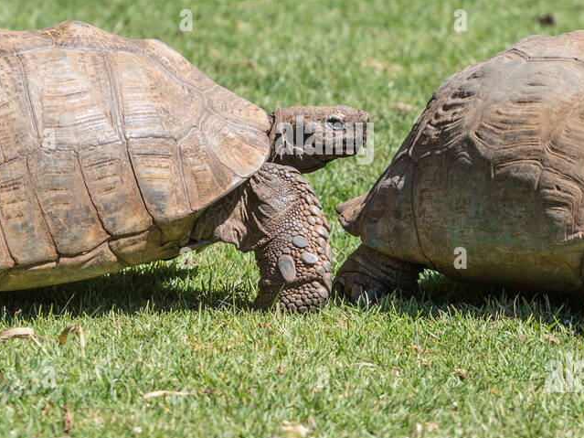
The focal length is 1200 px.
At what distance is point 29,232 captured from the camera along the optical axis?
5.17 meters

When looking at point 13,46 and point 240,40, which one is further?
point 240,40

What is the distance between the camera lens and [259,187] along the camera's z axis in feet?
18.4

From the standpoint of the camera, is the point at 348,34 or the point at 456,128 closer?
the point at 456,128

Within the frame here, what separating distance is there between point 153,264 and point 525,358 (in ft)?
7.26

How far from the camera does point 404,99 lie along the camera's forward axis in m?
8.08

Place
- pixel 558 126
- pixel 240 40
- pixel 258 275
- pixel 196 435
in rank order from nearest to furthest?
pixel 196 435
pixel 558 126
pixel 258 275
pixel 240 40

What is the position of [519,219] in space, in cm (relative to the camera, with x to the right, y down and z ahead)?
(99, 0, 521)

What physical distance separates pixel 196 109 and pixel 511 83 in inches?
57.1

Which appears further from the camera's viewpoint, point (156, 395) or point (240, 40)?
point (240, 40)

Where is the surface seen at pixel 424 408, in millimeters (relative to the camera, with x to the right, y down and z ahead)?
(509, 726, 4613)

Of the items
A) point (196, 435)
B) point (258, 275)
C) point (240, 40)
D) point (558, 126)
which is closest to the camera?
point (196, 435)

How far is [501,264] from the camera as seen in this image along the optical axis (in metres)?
5.39

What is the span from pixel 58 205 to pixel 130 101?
0.57 meters

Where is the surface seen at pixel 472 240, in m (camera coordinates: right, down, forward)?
(0.81, 0.09, 5.36)

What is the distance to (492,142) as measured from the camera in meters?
5.31

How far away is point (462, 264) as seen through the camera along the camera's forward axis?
5470mm

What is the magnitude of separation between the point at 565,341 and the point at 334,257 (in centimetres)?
150

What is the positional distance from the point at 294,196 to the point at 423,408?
1.41 m

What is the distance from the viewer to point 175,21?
31.0 feet

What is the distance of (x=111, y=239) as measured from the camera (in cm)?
528

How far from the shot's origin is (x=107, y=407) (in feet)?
15.0

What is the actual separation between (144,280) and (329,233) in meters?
0.97
